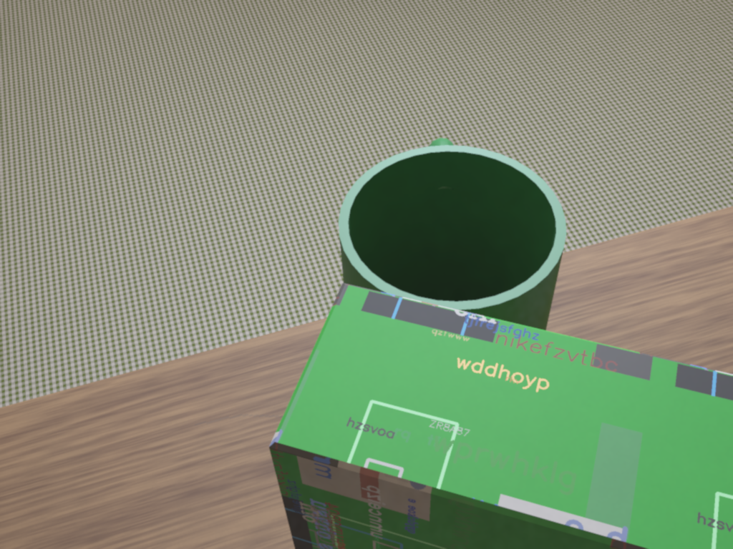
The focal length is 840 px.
**Question:** Say whether pixel (705, 241) is located less than 90 centimetres from the camera that shot this. (Y/N)
**Answer:** Y

**Question:** Now determine: pixel (454, 470) or pixel (368, 157), which is farther from the camera?
**Answer:** Pixel (368, 157)

**Question:** Tell me the distance between the camera and pixel (234, 428). Answer in centimetres.
**Answer:** 33 centimetres

**Question:** how far away is pixel (400, 161) from the camera in this shot
Answer in centimetres.
**Answer:** 28 centimetres

**Question:** Tell me the distance between the camera and pixel (585, 308). Answer in centimetres.
**Answer:** 36 centimetres

**Question:** Tell me the distance between the camera and pixel (562, 269). Answer in centimetres.
**Answer:** 38 centimetres

**Question:** How far off is pixel (454, 470) from pixel (562, 269) in centimetres?
**Answer:** 26 centimetres

